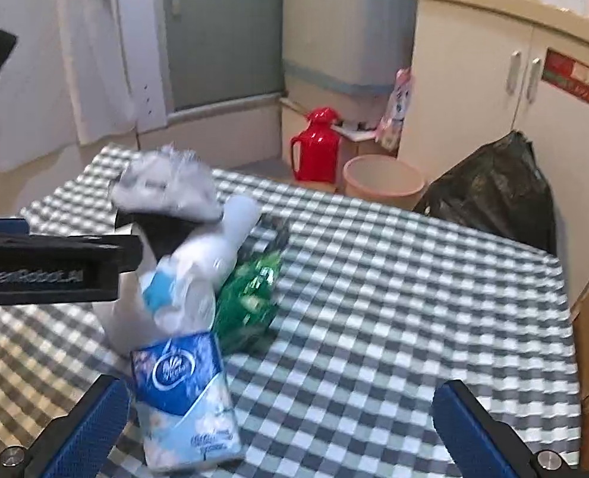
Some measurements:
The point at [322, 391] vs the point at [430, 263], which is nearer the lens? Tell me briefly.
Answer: Going with the point at [322, 391].
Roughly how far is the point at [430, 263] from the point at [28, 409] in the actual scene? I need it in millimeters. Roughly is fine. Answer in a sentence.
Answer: It comes to 336 mm.
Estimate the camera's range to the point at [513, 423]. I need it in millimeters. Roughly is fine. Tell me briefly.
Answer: 180 mm.
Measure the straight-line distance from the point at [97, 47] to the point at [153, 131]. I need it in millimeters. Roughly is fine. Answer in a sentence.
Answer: I get 407 mm.
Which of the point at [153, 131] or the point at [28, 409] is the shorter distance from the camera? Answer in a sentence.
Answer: That's the point at [28, 409].
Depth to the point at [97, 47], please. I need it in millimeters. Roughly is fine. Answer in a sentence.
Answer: I'd say 913 mm.
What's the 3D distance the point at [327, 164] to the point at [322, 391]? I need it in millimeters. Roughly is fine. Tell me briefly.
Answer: Around 946 mm, point to point.
